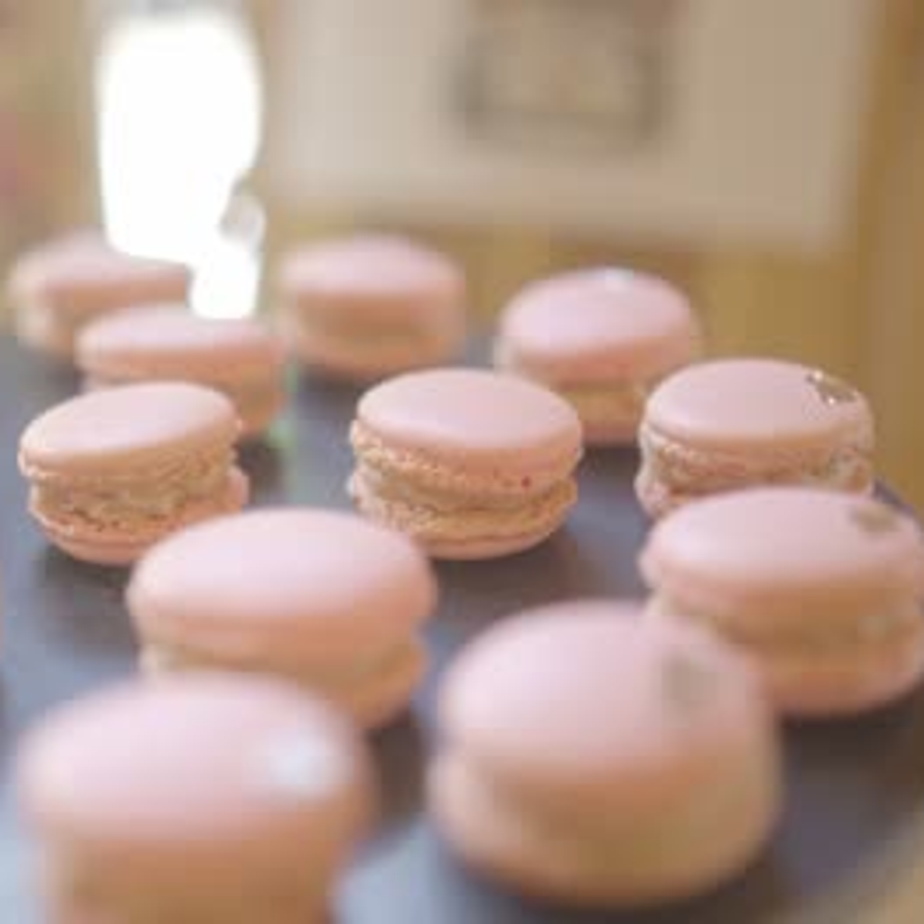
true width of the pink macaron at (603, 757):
4.5 centimetres.
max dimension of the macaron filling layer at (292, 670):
4.0 centimetres.
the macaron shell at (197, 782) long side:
4.5 centimetres.
